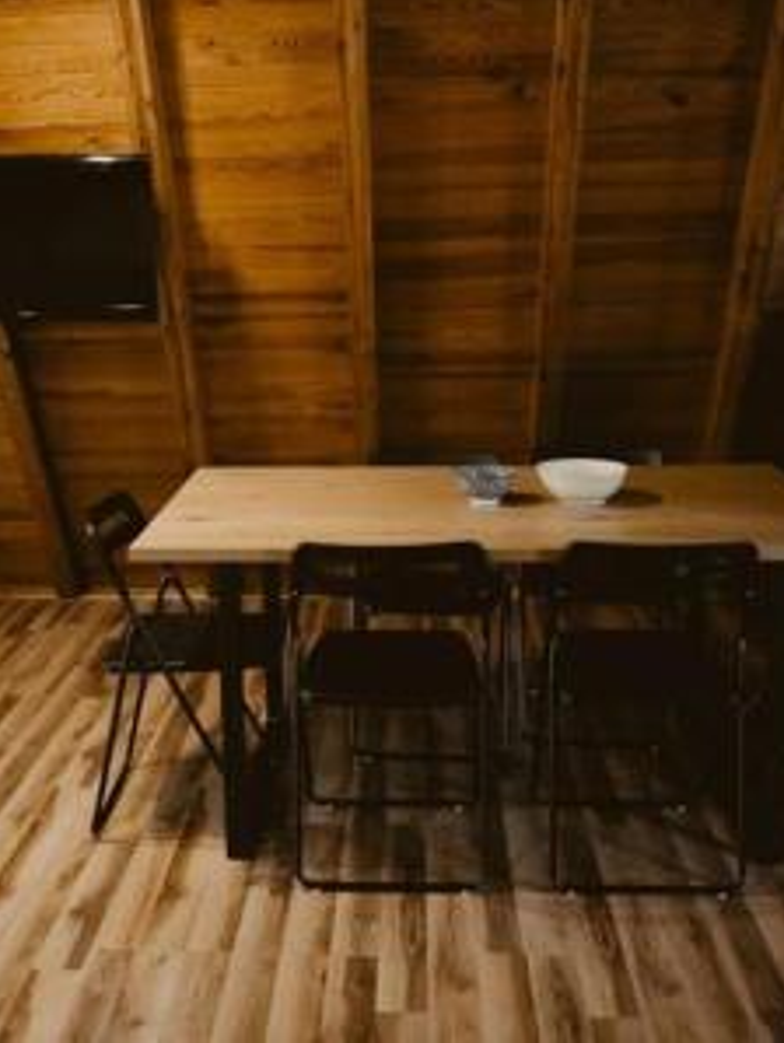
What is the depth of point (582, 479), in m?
2.865
